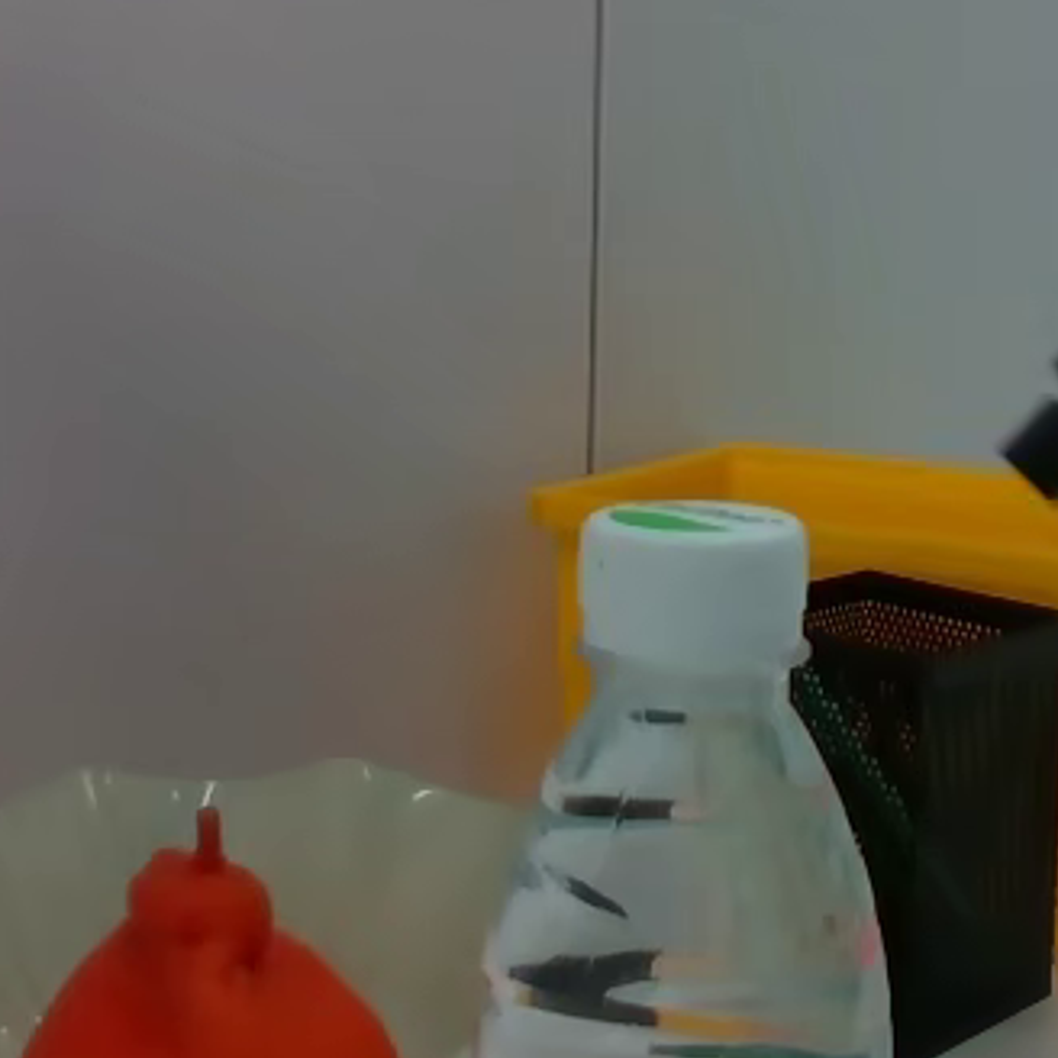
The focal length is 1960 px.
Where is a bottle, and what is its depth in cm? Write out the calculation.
Pixel: (688, 1020)
Endpoints: (524, 862), (859, 862)
Size in the image = 859 - 524 = 335 px
Real size ~ 4.7 cm
Depth = focal length * real size / size in the image = 1960 * 4.7 / 335 = 27.5 cm
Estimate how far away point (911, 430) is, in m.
0.869
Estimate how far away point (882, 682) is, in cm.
49.2
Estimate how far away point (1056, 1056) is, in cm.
51.7
